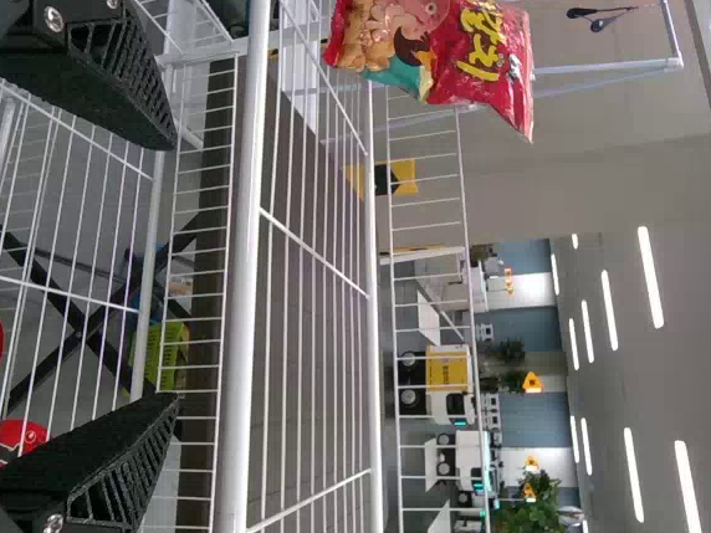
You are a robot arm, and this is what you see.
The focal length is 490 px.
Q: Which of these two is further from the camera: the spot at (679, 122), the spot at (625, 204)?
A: spot at (625, 204)
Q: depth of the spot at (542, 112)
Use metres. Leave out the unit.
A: 1.56
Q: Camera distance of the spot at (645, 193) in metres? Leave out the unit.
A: 1.73
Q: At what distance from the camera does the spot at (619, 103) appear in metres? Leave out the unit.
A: 1.49
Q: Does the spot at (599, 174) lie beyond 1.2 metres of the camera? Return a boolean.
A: true
